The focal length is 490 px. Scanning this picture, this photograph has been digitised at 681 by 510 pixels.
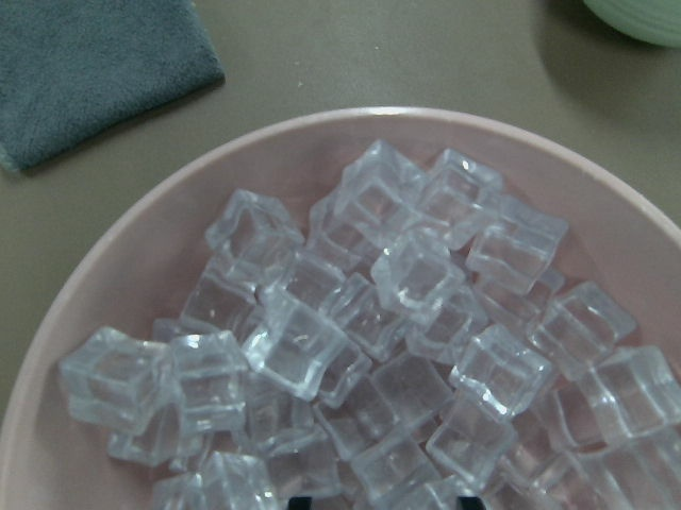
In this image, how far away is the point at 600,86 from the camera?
256 millimetres

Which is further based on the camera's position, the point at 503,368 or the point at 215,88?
the point at 215,88

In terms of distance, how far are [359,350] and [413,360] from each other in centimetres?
2.0

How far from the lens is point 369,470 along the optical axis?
0.533 feet

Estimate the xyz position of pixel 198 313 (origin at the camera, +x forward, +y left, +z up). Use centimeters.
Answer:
(16.7, 4.9, -2.1)

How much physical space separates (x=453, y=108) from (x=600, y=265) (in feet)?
0.422

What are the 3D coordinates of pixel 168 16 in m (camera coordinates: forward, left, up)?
(0.264, 0.093, 0.128)

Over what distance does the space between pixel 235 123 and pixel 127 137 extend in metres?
0.058

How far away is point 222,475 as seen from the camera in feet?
0.523

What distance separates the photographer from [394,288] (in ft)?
0.542

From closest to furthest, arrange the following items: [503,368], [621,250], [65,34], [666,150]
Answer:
[621,250], [503,368], [666,150], [65,34]

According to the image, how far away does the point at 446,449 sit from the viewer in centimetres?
16.5

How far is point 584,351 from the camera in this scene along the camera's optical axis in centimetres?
16.3

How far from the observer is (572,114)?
25.3 centimetres

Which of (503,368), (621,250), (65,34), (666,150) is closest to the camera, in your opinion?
(621,250)

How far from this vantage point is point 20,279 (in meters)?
0.242

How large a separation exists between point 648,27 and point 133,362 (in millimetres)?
258

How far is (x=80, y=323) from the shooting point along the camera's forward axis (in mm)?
141

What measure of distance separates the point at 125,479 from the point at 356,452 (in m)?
0.076

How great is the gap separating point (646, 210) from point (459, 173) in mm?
53

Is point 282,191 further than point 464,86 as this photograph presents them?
No

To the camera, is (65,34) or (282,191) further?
(65,34)

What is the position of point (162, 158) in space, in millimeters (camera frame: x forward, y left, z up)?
(255, 93, 49)
